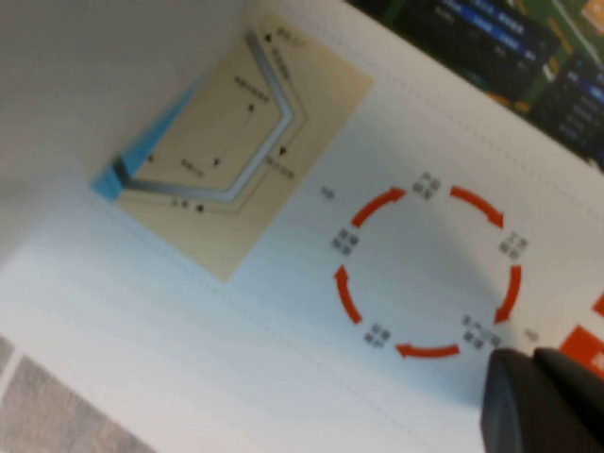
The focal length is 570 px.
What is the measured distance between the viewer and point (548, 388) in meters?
0.097

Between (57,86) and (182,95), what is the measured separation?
1.35 inches

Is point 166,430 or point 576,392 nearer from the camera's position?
point 576,392

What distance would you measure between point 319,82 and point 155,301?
7.1cm

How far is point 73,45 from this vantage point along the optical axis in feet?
0.505

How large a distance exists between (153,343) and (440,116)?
9.4cm

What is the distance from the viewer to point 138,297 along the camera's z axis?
15.1 centimetres

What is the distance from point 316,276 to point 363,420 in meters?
0.038

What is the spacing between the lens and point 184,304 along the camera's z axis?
14.9 cm

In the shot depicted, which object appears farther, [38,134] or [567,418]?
[38,134]

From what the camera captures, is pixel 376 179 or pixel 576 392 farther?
pixel 376 179

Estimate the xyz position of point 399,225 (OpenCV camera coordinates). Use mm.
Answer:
(25, -3, 144)

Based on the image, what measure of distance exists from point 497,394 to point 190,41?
113 mm

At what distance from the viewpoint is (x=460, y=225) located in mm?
143

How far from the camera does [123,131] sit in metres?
0.152

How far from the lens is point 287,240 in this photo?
147 millimetres

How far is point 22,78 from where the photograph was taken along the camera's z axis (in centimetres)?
15.5

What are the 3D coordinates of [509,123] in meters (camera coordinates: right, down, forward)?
(0.052, -0.029, 0.142)

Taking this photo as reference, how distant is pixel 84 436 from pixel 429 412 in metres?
0.091

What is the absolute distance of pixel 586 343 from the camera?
138mm

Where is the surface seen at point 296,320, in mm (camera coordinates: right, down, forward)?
(-1, 21, 146)
